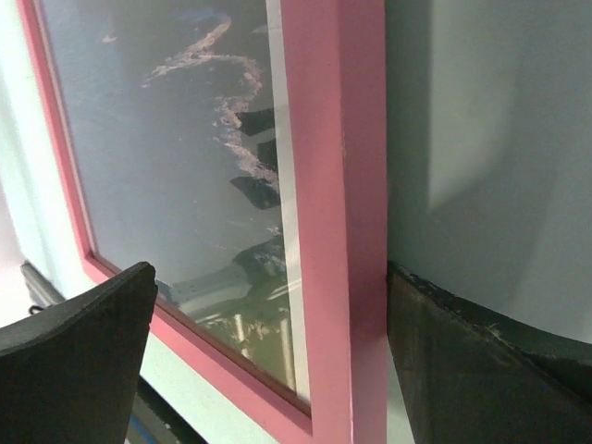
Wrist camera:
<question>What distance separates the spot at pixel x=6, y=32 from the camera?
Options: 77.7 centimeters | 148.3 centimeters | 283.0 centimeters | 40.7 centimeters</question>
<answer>40.7 centimeters</answer>
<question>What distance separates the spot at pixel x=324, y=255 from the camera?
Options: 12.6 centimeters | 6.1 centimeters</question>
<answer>12.6 centimeters</answer>
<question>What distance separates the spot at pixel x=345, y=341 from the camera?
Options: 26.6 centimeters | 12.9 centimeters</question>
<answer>12.9 centimeters</answer>
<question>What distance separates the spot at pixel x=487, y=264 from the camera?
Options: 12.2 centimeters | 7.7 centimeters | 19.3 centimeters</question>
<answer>12.2 centimeters</answer>
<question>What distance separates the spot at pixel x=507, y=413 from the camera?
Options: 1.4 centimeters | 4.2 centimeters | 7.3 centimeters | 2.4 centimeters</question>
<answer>7.3 centimeters</answer>
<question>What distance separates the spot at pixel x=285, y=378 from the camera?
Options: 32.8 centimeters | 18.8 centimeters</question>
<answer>18.8 centimeters</answer>
